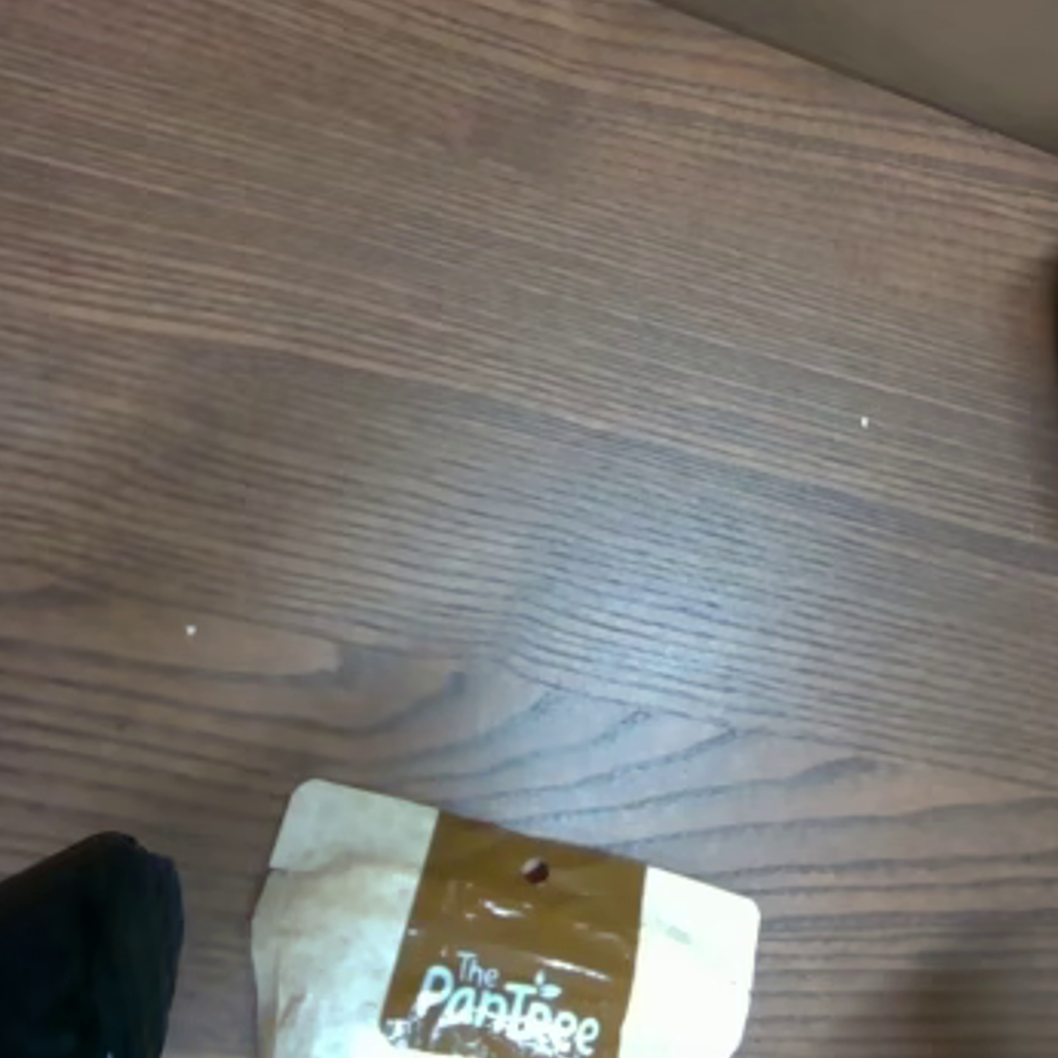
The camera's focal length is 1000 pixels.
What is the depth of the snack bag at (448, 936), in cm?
30.9
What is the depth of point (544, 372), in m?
0.339
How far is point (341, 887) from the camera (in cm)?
28.8
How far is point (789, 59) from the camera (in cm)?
38.2
